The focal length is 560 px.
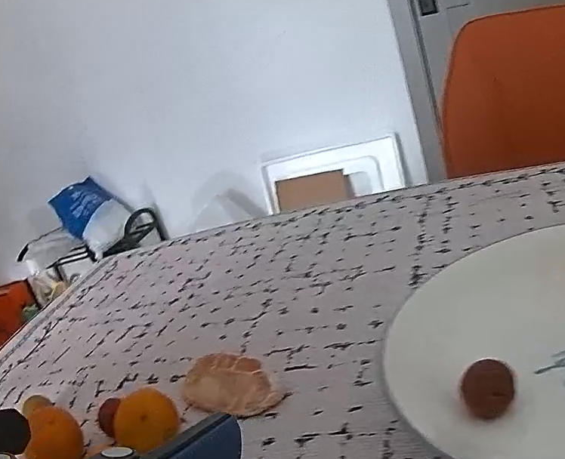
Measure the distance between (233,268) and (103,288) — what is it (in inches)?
6.93

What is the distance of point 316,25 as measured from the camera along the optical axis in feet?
5.63

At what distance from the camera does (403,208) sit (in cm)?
52.6

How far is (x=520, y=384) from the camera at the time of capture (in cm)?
24.3

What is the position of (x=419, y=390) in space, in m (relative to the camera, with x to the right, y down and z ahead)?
(0.058, 0.070, 0.232)

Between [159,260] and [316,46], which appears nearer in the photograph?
[159,260]

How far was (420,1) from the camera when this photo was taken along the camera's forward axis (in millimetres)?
1585

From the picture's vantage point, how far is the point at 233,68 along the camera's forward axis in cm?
184.8

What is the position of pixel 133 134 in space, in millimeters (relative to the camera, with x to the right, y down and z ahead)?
(-567, -355, 2047)

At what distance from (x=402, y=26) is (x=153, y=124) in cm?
93.6

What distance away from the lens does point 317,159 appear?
186.2cm

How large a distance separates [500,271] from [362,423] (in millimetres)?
118

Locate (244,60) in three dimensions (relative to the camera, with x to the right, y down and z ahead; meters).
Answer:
(-0.144, -0.558, 1.825)

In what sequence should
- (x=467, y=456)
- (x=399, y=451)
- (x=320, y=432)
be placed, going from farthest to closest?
(x=320, y=432)
(x=399, y=451)
(x=467, y=456)

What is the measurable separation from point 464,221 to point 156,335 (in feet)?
0.86

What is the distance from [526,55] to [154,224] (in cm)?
162.3

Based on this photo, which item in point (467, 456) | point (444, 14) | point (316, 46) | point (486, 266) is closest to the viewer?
point (467, 456)

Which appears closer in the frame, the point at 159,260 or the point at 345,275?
the point at 345,275

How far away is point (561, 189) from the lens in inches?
17.17

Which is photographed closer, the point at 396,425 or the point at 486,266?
the point at 396,425

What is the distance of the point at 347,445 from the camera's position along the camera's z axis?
0.830 ft

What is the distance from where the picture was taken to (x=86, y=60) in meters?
1.98

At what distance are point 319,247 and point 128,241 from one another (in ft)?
5.26
